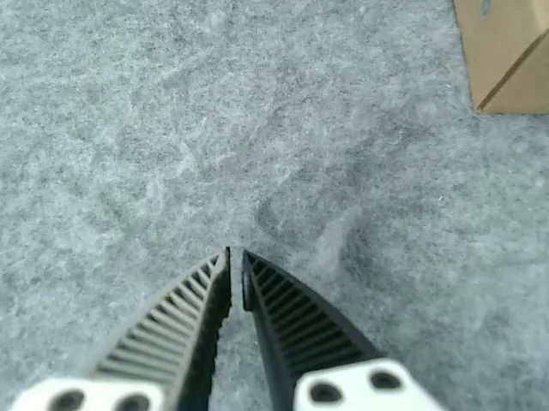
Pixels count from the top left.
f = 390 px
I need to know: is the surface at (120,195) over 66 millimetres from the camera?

Yes.

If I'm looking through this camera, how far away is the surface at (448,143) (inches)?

6.6

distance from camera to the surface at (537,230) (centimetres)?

15.4

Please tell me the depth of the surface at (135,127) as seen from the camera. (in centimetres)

17.5

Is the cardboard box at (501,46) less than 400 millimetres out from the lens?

Yes.

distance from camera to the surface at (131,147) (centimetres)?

17.2

